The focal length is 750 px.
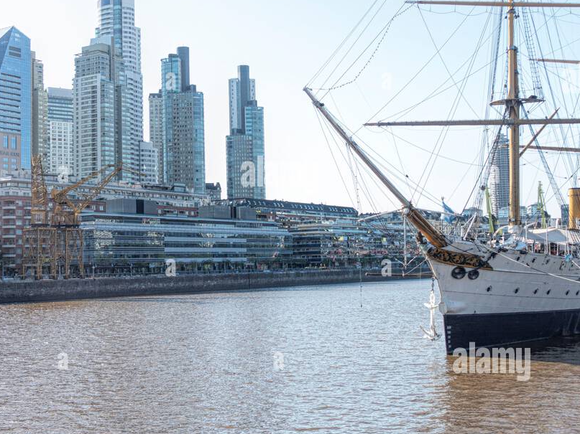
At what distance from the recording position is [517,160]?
140 feet

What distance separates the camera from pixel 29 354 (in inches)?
1479

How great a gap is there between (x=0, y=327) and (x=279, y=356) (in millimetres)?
26843

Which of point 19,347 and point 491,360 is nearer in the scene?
point 491,360

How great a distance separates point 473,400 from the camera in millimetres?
23569

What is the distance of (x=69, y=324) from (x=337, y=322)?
19795 mm

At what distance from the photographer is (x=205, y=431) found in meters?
20.4

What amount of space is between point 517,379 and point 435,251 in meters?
7.77

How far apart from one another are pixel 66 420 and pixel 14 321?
133 feet

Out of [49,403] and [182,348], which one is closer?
[49,403]

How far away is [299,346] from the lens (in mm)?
40246

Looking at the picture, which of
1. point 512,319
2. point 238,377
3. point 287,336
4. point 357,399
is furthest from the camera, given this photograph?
point 287,336

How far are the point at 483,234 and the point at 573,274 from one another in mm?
5173

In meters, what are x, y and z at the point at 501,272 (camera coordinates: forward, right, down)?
(34.67, 9.72, 2.58)

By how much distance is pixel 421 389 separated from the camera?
2593 centimetres

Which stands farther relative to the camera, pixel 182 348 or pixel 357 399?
pixel 182 348

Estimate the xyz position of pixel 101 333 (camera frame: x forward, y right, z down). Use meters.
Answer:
(48.58, -12.22, 7.55)

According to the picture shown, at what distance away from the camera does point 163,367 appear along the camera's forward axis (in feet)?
106

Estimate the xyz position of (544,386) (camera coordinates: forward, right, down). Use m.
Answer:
(25.97, 8.74, 5.83)

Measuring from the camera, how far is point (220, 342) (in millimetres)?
42530

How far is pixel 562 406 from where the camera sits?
22522 millimetres

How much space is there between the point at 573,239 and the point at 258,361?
21.2 metres

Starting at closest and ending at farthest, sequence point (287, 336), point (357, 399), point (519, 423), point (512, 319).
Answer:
point (519, 423), point (357, 399), point (512, 319), point (287, 336)
